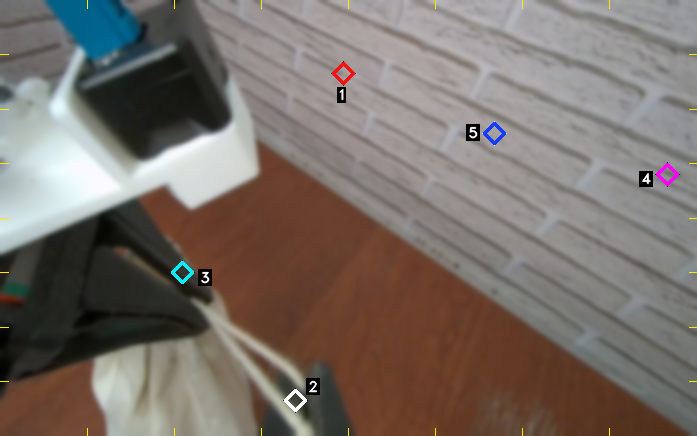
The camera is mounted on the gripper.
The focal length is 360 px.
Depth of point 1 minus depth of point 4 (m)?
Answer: Approx. 0.14 metres
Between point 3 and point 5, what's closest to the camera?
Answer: Point 3
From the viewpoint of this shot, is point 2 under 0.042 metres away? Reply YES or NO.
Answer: NO
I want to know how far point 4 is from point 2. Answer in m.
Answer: Approx. 0.55 metres
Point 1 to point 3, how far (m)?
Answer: Approx. 0.52 metres
